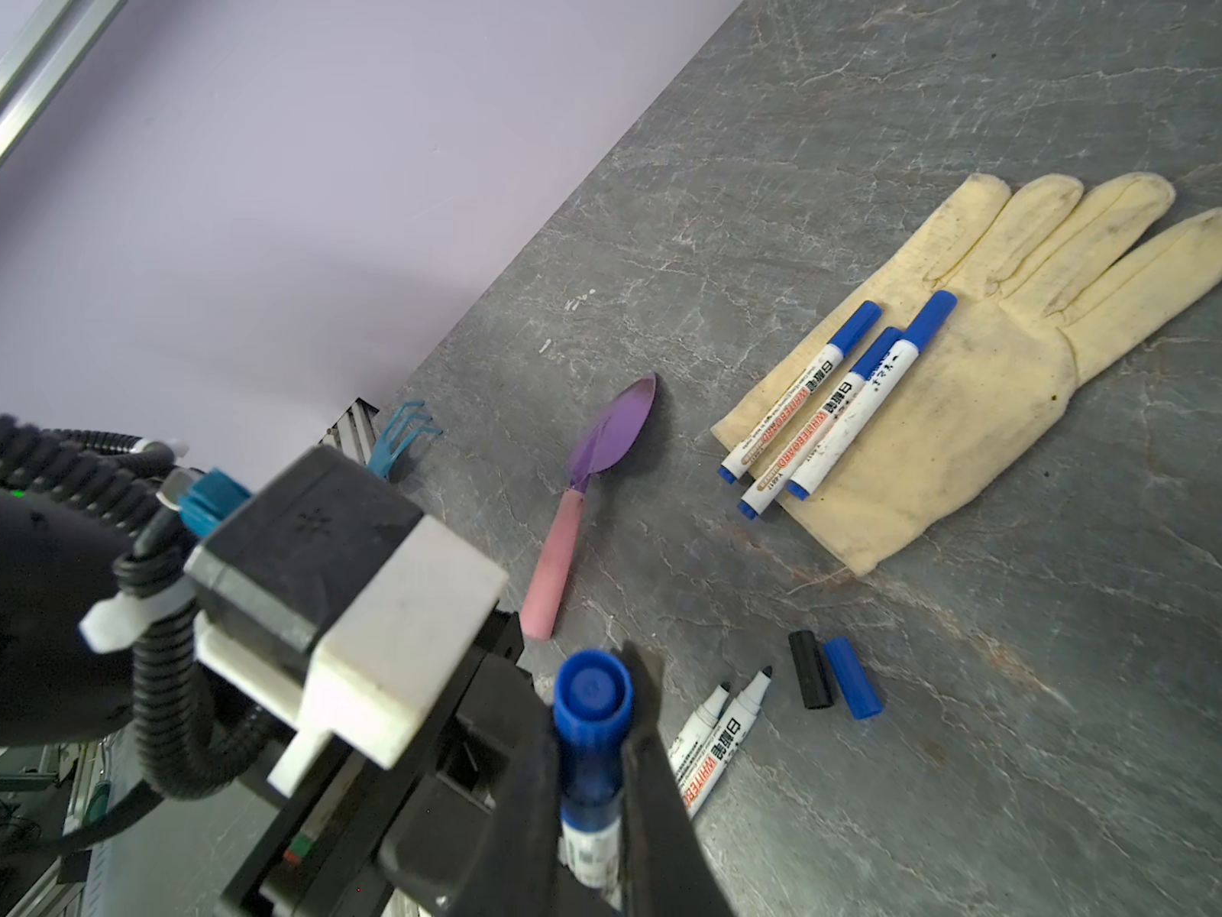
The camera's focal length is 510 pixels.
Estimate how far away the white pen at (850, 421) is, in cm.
27.4
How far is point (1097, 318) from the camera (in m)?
0.260
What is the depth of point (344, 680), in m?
0.080
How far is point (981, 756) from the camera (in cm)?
22.1
